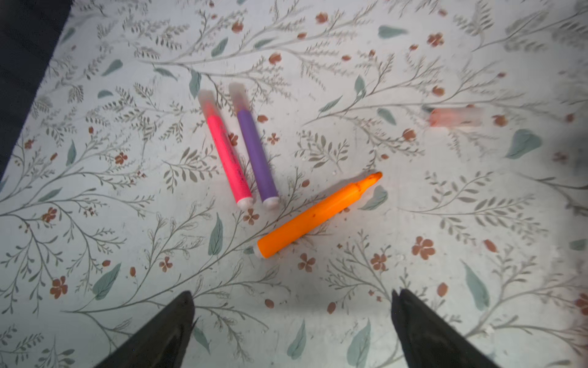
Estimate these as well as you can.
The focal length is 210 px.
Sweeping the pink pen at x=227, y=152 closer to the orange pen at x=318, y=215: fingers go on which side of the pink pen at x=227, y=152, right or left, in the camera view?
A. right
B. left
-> B
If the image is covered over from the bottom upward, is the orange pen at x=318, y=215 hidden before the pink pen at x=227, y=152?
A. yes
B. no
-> A
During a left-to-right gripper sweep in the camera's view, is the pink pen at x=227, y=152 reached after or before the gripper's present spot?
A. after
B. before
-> B
